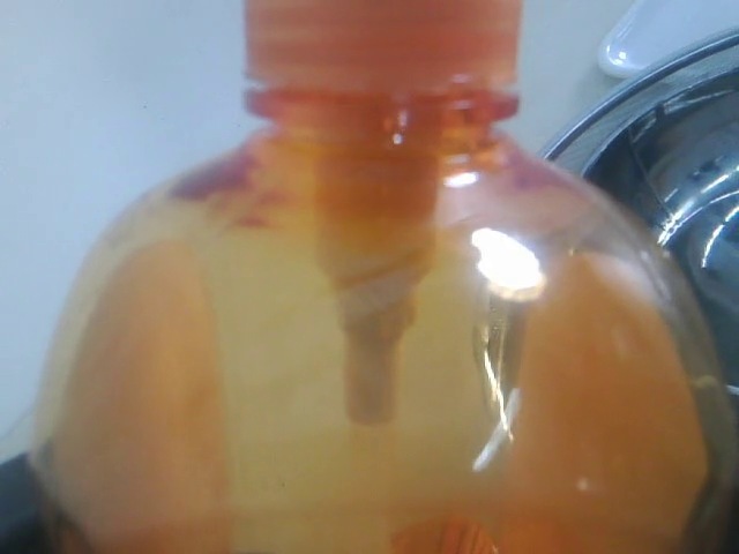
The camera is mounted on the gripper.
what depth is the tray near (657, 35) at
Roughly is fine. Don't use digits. three hundred sixty-one millimetres
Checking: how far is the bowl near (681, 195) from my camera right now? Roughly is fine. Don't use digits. two hundred sixteen millimetres
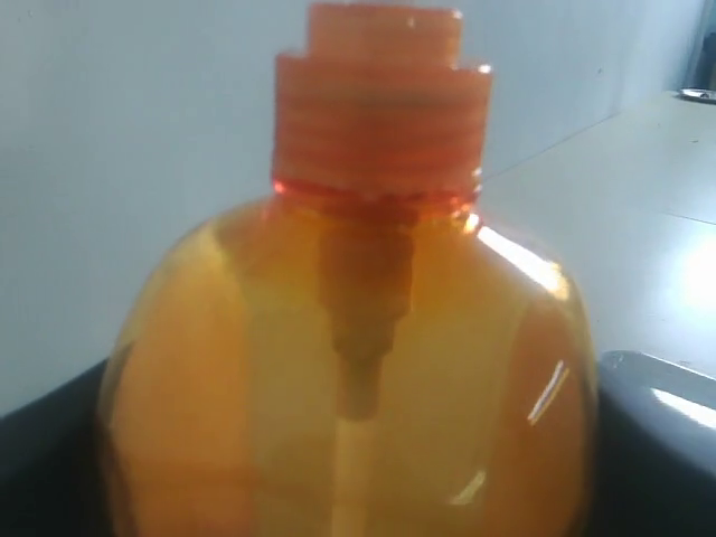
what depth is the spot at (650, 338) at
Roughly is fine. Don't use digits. four hundred thirty-two millimetres
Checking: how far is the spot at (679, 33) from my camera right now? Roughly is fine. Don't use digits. one thousand three hundred forty-seven millimetres
